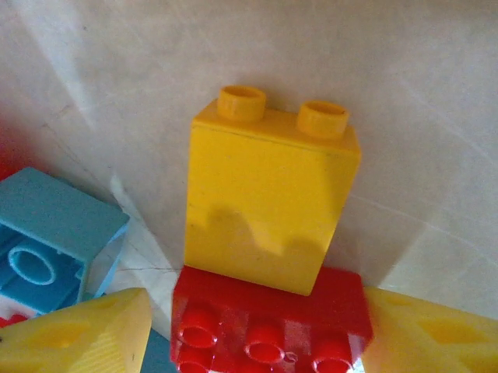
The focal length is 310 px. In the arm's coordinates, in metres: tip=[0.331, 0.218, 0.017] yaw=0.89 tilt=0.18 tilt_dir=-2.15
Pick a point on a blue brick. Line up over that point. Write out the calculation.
Blue brick: at (47, 241)
Spot straight below the gripper: (250, 302)
Gap right in the picture ≈ -0.044 m
Gap up in the picture ≈ 0.031 m
Picture right, in the arm's axes = (cos(yaw), sin(yaw)) = (cos(0.89), sin(0.89)) = (0.629, 0.777)
Picture up, in the arm's axes = (-sin(yaw), cos(yaw)) = (-0.777, 0.629)
Move = gap right * picture right + gap up * picture up = -0.044 * (0.629, 0.777) + 0.031 * (-0.777, 0.629) = (-0.052, -0.015) m
Goal = tip + move = (0.331, 0.218) + (-0.052, -0.015) = (0.279, 0.203) m
Distance to move = sqrt((-0.052)^2 + (-0.015)^2) = 0.054 m
Already lined up (within 0.02 m)? 0.054 >= 0.02, so no
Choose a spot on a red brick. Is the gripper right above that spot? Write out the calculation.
Red brick: at (268, 322)
Spot straight below the gripper: (250, 302)
Gap right in the picture ≈ 0.008 m
Gap up in the picture ≈ 0.014 m (measured in the arm's xy plane; from this camera angle, the point appears below the landing spot)
Picture right, in the arm's axes = (cos(yaw), sin(yaw)) = (cos(0.89), sin(0.89)) = (0.629, 0.777)
Picture up, in the arm's axes = (-sin(yaw), cos(yaw)) = (-0.777, 0.629)
Move = gap right * picture right + gap up * picture up = 0.008 * (0.629, 0.777) + 0.014 * (-0.777, 0.629) = (-0.006, 0.015) m
Goal = tip + move = (0.331, 0.218) + (-0.006, 0.015) = (0.325, 0.233) m
Distance to move = sqrt((-0.006)^2 + 0.015^2) = 0.016 m
Lined up (within 0.02 m)? 0.016 < 0.02, so yes
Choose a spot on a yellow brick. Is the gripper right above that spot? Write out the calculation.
Yellow brick: at (268, 202)
Spot straight below the gripper: (250, 302)
Gap right in the picture ≈ 0.007 m
Gap up in the picture ≈ 0.043 m
Picture right, in the arm's axes = (cos(yaw), sin(yaw)) = (cos(0.89), sin(0.89)) = (0.629, 0.777)
Picture up, in the arm's axes = (-sin(yaw), cos(yaw)) = (-0.777, 0.629)
Move = gap right * picture right + gap up * picture up = 0.007 * (0.629, 0.777) + 0.043 * (-0.777, 0.629) = (-0.029, 0.032) m
Goal = tip + move = (0.331, 0.218) + (-0.029, 0.032) = (0.302, 0.250) m
Distance to move = sqrt((-0.029)^2 + 0.032^2) = 0.043 m
Lined up (within 0.02 m)? 0.043 >= 0.02, so no
